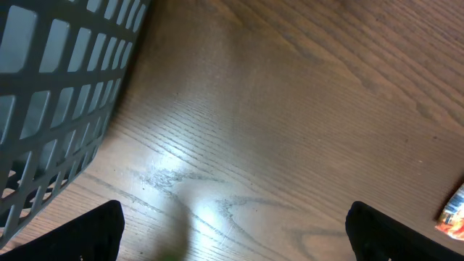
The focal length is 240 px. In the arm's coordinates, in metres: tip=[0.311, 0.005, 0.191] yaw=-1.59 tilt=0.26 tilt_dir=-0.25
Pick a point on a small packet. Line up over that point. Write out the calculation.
Small packet: at (450, 225)
Going straight down, the gripper lands at: (222, 125)
Offset right in the picture ≈ 0.326 m
Offset up in the picture ≈ -0.141 m
Picture right, in the arm's axes = (cos(yaw), sin(yaw)) = (cos(-1.59), sin(-1.59)) = (-0.019, -1.000)
Picture up, in the arm's axes = (-sin(yaw), cos(yaw)) = (1.000, -0.019)
Move = offset right * picture right + offset up * picture up = 0.326 * (-0.019, -1.000) + (-0.141) * (1.000, -0.019) = (-0.147, -0.323) m
Goal = tip + move = (0.311, 0.005) + (-0.147, -0.323) = (0.164, -0.318) m
Length of the move = sqrt((-0.147)^2 + (-0.323)^2) = 0.355 m
Lined up to begin with (within 0.02 m)? 0.355 >= 0.02, so no
